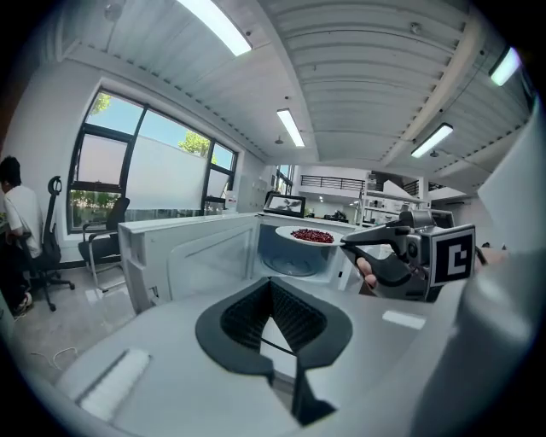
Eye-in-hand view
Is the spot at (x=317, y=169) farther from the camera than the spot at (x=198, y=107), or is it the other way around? The spot at (x=317, y=169)
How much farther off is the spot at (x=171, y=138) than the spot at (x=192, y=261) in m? 1.73m
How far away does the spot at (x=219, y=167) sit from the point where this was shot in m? 3.13m
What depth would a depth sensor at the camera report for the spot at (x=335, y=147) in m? 3.02m
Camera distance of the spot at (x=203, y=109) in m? 1.94m
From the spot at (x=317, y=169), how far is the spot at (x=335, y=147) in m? 2.05m
